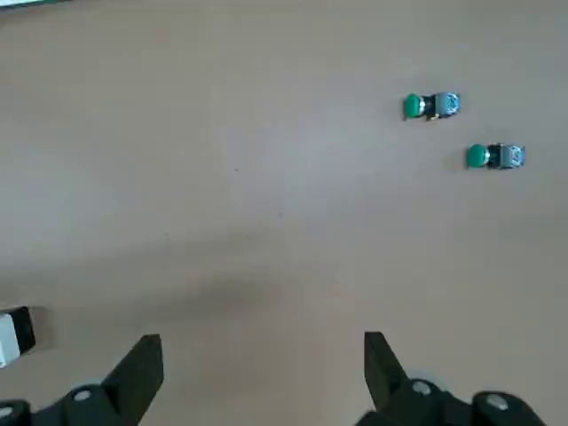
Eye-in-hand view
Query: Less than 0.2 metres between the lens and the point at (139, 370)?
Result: yes
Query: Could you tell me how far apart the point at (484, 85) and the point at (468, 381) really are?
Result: about 0.501 metres
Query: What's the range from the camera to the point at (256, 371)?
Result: about 0.583 metres
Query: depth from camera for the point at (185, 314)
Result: about 0.572 metres
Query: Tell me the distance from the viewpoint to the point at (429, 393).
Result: about 0.092 metres
